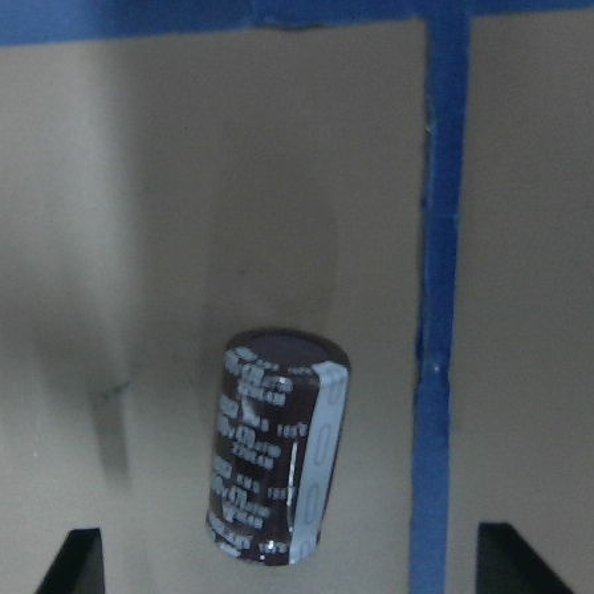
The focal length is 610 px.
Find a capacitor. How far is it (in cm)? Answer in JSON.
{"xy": [284, 377], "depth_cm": 13.6}
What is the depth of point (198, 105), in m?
0.141
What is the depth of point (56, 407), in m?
0.168
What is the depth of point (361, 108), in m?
0.141
